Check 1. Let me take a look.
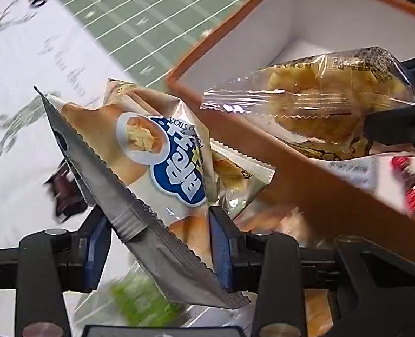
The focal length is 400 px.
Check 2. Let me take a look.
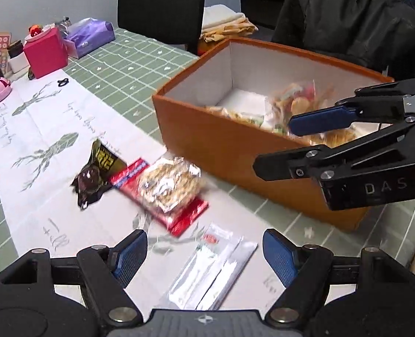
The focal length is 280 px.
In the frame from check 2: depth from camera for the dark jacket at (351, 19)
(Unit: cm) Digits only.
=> 62.0
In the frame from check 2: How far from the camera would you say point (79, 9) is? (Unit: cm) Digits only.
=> 92.0
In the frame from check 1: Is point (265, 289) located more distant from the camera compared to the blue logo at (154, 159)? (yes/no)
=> no
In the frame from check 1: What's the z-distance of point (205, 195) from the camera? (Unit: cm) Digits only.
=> 14.8
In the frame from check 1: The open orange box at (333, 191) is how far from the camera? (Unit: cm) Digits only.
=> 28.2
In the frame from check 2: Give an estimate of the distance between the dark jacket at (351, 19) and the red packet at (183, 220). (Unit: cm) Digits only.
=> 71.3
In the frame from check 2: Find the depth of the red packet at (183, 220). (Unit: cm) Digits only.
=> 34.6
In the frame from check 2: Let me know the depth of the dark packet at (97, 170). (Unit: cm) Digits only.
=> 38.7
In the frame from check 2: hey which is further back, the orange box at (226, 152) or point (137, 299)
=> orange box at (226, 152)
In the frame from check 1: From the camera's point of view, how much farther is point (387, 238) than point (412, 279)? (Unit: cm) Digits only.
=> 19.5
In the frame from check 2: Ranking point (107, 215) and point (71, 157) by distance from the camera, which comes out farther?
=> point (71, 157)
